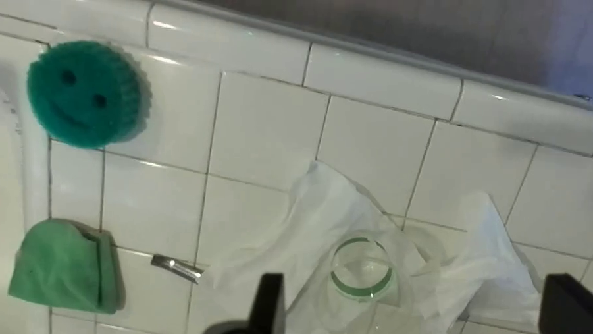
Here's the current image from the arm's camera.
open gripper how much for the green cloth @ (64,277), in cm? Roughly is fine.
12 centimeters
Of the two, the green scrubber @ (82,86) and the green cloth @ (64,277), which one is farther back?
The green cloth
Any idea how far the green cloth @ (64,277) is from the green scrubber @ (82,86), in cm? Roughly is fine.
22 centimeters
